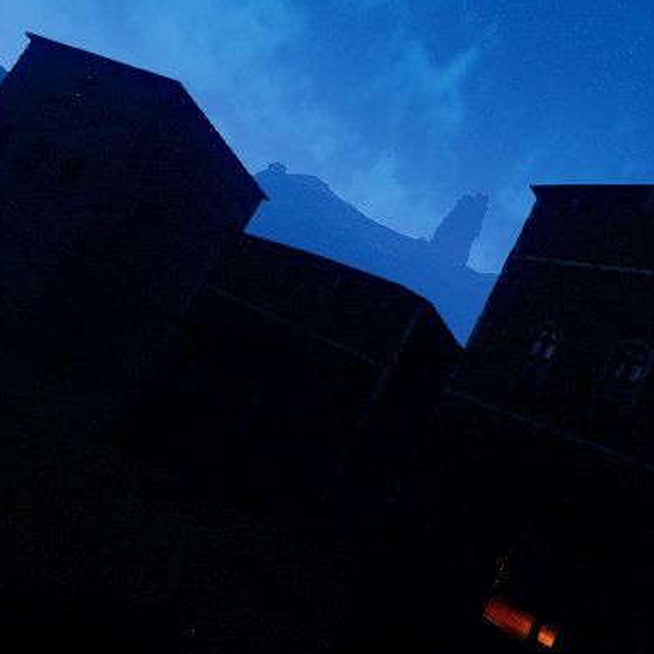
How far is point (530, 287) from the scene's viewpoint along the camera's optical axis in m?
13.5

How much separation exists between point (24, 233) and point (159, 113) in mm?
6519

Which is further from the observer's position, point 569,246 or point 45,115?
point 45,115

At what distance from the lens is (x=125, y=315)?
75.6 feet

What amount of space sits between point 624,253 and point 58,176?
19119 mm

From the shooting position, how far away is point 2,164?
2182 centimetres

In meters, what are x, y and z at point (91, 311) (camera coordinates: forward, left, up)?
(21.43, 8.94, 0.58)

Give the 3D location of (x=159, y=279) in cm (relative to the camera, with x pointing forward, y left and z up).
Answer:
(2388, 712, 204)

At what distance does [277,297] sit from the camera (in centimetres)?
1764

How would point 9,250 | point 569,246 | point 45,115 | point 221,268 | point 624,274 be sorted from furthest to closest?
1. point 45,115
2. point 9,250
3. point 221,268
4. point 569,246
5. point 624,274

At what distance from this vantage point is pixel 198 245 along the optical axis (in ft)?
82.3

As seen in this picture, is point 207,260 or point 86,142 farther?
point 207,260

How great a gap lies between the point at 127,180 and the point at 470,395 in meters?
14.6

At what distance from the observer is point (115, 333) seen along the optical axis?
75.4 ft

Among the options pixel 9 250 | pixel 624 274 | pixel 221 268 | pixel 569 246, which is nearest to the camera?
pixel 624 274

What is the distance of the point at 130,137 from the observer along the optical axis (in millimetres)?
20352

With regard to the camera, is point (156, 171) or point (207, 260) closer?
point (156, 171)

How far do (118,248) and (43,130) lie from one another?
216 inches

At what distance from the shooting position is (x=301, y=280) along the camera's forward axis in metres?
17.4

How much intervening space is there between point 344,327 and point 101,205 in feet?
33.4

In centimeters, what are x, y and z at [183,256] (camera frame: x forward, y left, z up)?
(2459, 629, 309)

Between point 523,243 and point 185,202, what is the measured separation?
48.1 feet

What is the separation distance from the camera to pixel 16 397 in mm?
13453
